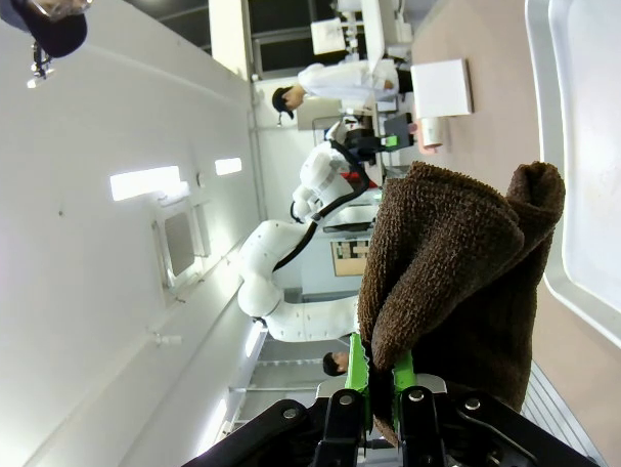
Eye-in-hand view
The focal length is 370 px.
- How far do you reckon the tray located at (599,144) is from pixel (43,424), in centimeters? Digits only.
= 218.9
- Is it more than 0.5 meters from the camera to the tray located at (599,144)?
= No.
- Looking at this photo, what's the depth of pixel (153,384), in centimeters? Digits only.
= 248.4
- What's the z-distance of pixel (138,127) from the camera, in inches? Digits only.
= 102.3
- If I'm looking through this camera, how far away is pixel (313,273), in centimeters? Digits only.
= 603.5
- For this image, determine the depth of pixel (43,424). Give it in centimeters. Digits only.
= 134.1
